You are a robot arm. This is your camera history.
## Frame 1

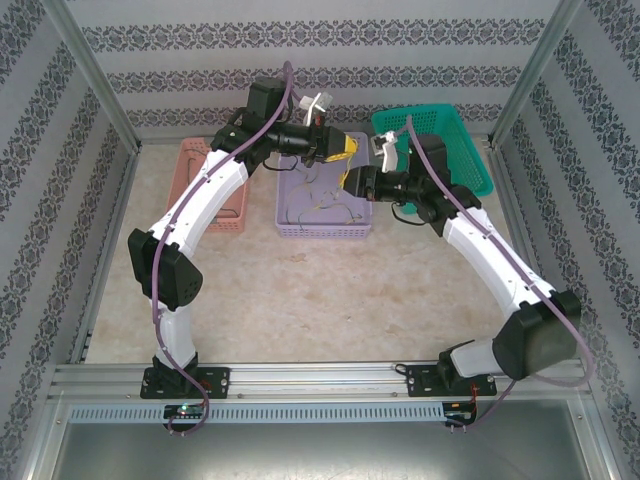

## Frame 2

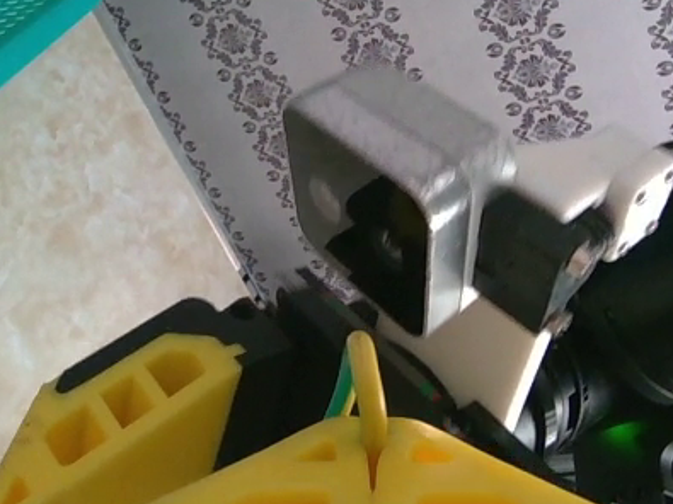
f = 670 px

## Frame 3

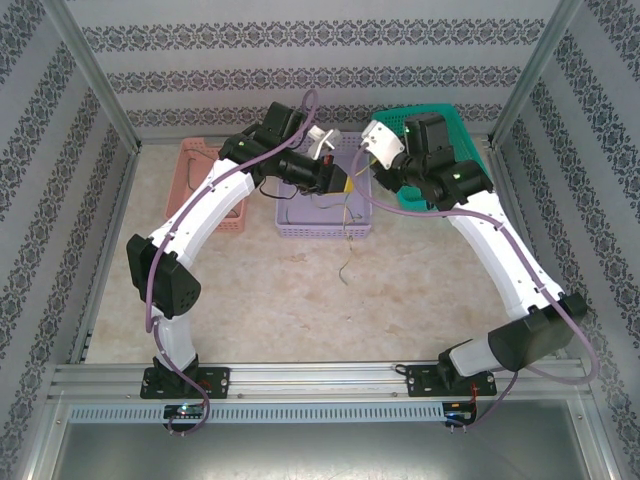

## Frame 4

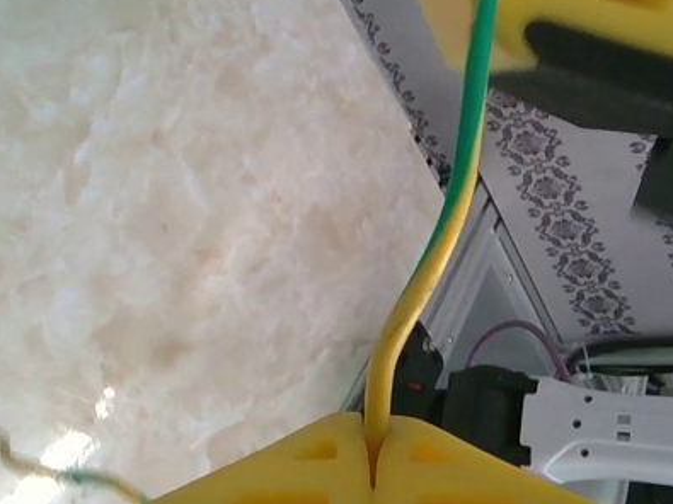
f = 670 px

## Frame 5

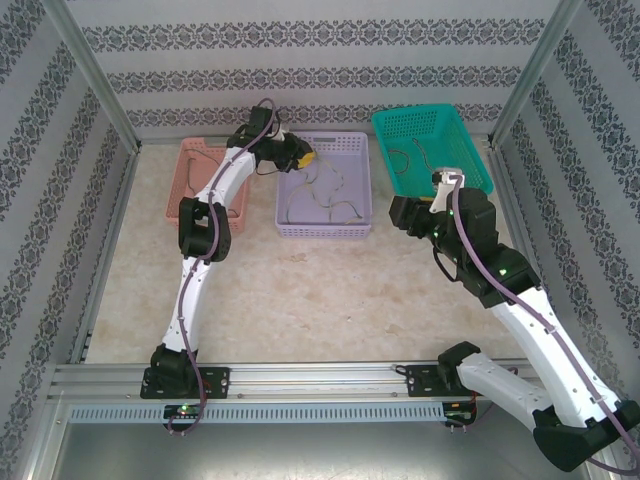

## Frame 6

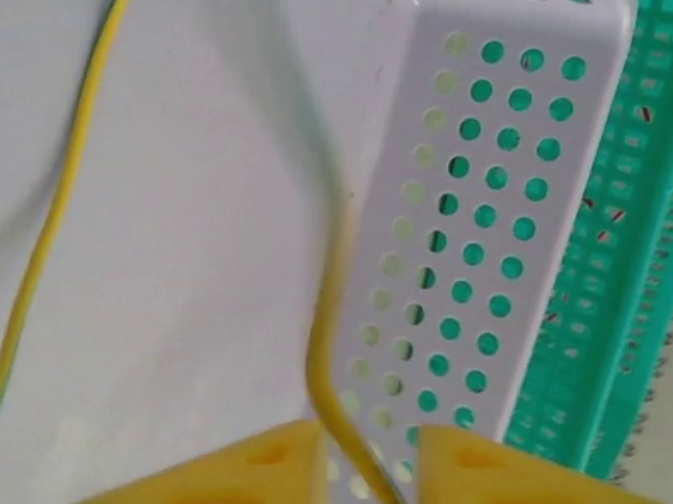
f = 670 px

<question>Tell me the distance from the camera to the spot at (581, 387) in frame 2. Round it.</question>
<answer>8 inches</answer>
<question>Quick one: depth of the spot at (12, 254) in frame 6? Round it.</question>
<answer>6 inches</answer>
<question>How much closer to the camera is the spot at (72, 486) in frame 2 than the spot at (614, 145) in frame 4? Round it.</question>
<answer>21 inches</answer>
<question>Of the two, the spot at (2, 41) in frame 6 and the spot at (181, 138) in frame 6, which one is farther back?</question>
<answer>the spot at (181, 138) in frame 6</answer>
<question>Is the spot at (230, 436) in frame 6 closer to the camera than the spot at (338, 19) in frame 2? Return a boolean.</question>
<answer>true</answer>
